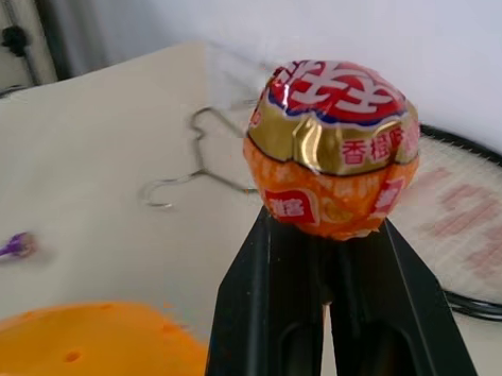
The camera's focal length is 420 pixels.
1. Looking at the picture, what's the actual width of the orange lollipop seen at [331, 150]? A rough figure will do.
3 centimeters
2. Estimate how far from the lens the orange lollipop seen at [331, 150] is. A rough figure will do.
6 centimeters
